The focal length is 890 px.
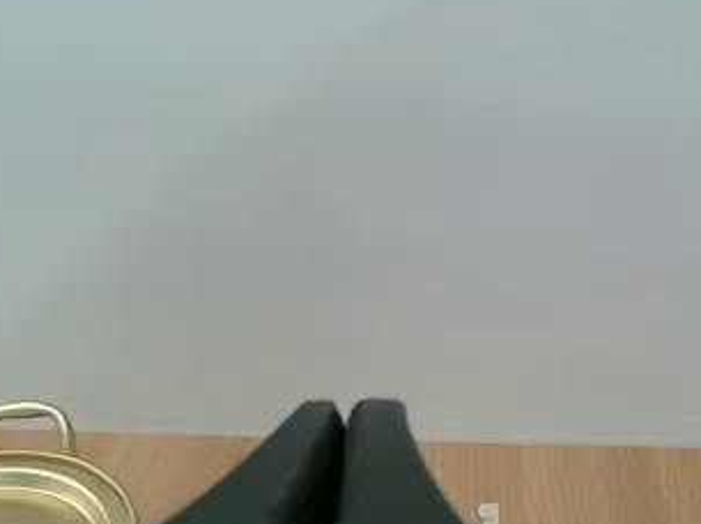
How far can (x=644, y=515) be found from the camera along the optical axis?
0.50 metres

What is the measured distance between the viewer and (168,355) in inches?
22.77

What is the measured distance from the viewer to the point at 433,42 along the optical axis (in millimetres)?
463

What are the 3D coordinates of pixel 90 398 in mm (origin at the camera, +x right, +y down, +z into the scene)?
(-165, 87, 602)

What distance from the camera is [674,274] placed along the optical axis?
500 millimetres

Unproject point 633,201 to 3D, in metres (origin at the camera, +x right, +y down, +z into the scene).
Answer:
(0.158, -0.034, 0.484)

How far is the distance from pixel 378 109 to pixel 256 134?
70 millimetres

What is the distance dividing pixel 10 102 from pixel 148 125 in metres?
0.08

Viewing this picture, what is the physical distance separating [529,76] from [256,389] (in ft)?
0.86

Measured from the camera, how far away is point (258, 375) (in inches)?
22.61

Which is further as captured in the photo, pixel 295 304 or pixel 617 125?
pixel 295 304

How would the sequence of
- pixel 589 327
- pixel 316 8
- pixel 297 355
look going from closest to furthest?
1. pixel 316 8
2. pixel 589 327
3. pixel 297 355

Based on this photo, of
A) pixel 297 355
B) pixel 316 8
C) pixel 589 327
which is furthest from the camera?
pixel 297 355

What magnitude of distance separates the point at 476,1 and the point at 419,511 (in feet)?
1.31

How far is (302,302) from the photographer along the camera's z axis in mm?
546

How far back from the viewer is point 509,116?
47.4 cm

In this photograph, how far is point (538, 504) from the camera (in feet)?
1.69

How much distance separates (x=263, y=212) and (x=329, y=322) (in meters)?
0.08

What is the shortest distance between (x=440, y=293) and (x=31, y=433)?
0.29 m

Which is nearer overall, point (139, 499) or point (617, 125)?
point (617, 125)

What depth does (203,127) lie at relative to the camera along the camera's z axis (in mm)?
505

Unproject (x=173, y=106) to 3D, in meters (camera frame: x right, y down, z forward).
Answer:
(-0.097, -0.087, 0.503)

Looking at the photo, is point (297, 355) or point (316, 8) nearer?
point (316, 8)
